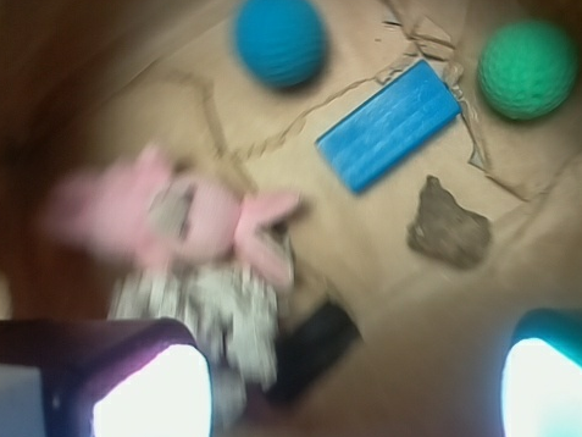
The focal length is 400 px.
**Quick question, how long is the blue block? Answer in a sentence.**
The object referred to as the blue block is roughly 0.062 m long.

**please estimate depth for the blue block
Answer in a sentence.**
The photo places the blue block at a depth of 0.179 m.

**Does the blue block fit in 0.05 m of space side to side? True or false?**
true

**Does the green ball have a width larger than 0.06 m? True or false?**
false

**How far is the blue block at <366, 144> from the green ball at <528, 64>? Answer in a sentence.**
The actual distance between the blue block at <366, 144> and the green ball at <528, 64> is close to 0.074 m.

